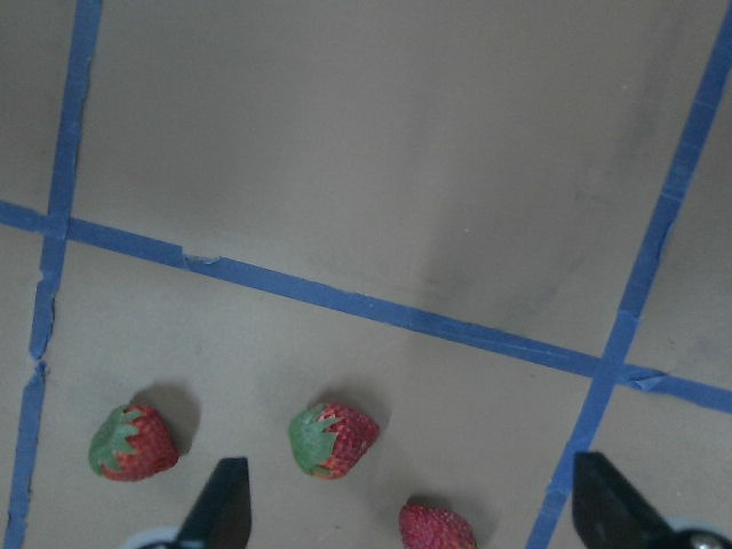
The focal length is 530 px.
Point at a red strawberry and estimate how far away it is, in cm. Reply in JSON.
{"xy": [133, 446], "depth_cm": 21.5}
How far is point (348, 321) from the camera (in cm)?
22.8
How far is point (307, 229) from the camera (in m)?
0.220
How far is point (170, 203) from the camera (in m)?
0.220
